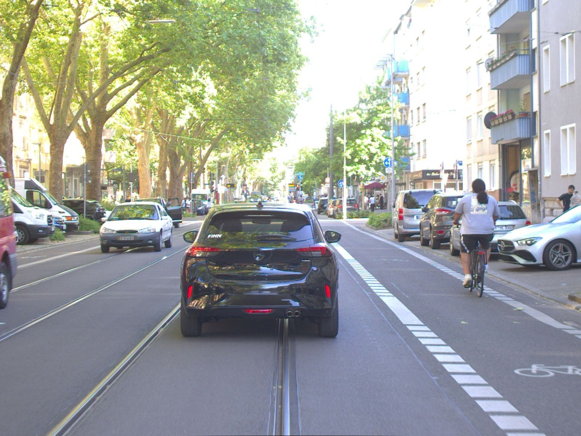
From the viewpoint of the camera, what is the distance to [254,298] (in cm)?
1249

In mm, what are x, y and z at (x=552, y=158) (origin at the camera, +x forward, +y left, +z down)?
(50610, -10658, -2380)

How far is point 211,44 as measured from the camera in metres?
61.0

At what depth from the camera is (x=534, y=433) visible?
27.5ft

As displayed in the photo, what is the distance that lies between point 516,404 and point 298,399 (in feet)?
5.56

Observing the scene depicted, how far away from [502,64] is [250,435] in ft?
176

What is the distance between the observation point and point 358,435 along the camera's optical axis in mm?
8046

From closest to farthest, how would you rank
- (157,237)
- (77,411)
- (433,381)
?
(77,411) → (433,381) → (157,237)

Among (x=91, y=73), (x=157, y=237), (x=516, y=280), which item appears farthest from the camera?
(x=91, y=73)

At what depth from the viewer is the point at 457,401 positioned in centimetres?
960

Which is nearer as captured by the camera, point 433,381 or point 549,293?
point 433,381

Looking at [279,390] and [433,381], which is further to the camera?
[433,381]

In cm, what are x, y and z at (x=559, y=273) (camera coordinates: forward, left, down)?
(2519, -545, 112)

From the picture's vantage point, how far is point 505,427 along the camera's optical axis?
861 cm

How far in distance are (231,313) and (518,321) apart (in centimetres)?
526

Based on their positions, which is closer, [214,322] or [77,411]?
[77,411]

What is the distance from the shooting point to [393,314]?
54.2 feet

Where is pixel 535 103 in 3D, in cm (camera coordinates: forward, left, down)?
(5419, -1066, -493)

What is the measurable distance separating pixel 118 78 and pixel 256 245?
5907 centimetres

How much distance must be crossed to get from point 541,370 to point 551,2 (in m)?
41.1

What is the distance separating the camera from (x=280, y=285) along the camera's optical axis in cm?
1248

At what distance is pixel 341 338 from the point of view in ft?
42.3

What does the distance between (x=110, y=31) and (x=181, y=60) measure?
18.0 feet
